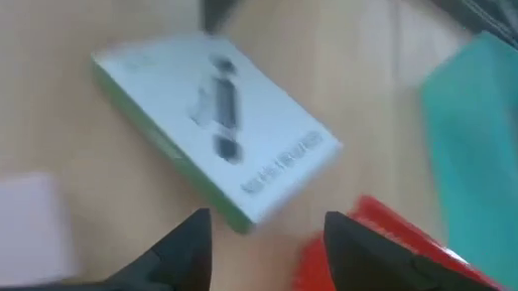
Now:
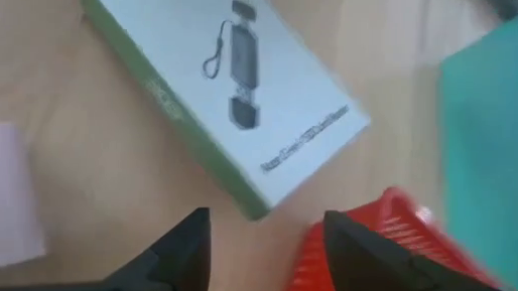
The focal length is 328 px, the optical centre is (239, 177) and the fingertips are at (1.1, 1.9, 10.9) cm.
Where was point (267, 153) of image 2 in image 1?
[248, 177]
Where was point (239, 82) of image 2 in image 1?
[222, 122]
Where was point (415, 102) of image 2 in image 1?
[396, 118]
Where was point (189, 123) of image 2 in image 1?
[183, 160]
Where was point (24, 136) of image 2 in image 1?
[56, 181]
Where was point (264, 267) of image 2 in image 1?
[265, 278]
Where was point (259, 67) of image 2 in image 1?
[238, 110]
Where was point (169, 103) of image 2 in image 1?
[166, 145]
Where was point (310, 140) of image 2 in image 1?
[287, 160]
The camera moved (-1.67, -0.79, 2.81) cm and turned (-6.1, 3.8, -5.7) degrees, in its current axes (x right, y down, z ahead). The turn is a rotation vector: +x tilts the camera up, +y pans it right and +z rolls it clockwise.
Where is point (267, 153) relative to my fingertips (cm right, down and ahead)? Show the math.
Match in image 1: (248, 177)
Lens distortion: small
With the camera's turn undone = (248, 177) rotated by (6.1, -3.8, 5.7) degrees = (228, 142)
Shift in x = 228 − 267 = -39 px
Pixels from centre = 228 − 239 = -11 px
Depth = (focal length × move right − pixels from centre × move ahead) / shift = (328 × (-1.67) − (-11) × 2.81) / (-39) = (-547.76 − (-30.91)) / (-39) = -516.85 / (-39) = 13.3 cm
Right of the camera = (x − centre x) × depth / focal length = (267 − 239) × 13.3 / 328 = 1.1 cm
Down from the camera = (y − centre y) × depth / focal length = (153 − 177) × 13.3 / 328 = -1.0 cm
Offset = (right, down, depth) − fingertips = (1.1, -1.0, 13.3) − (1.1, 1.9, 10.9) = (0.0, -2.9, 2.4) cm
Between the fingers? no
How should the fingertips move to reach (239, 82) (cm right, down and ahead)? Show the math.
Match in image 1: (222, 122)
Lens distortion: small
With the camera's turn undone = (222, 122) rotated by (6.1, -3.8, 5.7) degrees = (207, 82)
Shift in x = 207 − 239 = -32 px
Pixels from centre = 207 − 239 = -32 px
Depth = (focal length × move right − pixels from centre × move ahead) / shift = (328 × (-1.67) − (-32) × 2.81) / (-32) = (-547.76 − (-89.92)) / (-32) = -457.84 / (-32) = 14.3 cm
Right of the camera = (x − centre x) × depth / focal length = (239 − 239) × 14.3 / 328 = 0.0 cm
Down from the camera = (y − centre y) × depth / focal length = (82 − 177) × 14.3 / 328 = -4.1 cm
Offset = (right, down, depth) − fingertips = (0.0, -4.1, 14.3) − (1.1, 1.9, 10.9) = (-1.1, -6.0, 3.4) cm
Between the fingers? no
